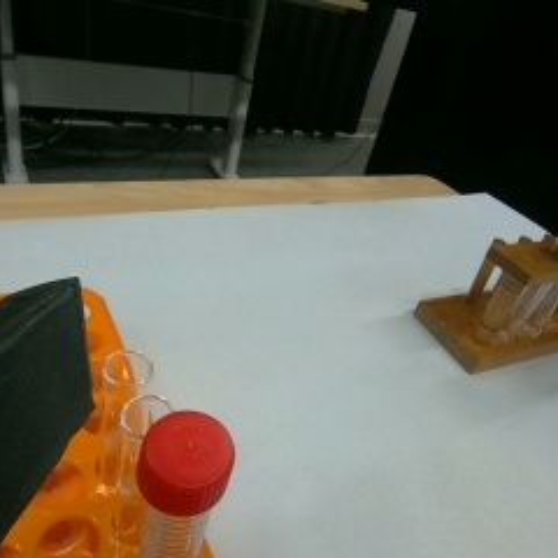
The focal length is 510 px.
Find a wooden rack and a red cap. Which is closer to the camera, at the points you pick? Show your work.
Wooden rack: pixel (449, 315), depth ≈ 37.8 cm
Red cap: pixel (184, 470), depth ≈ 10.5 cm
Depths: 10.5 < 37.8
Answer: red cap
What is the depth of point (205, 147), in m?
2.175
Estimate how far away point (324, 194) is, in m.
0.596
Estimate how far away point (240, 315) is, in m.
0.345
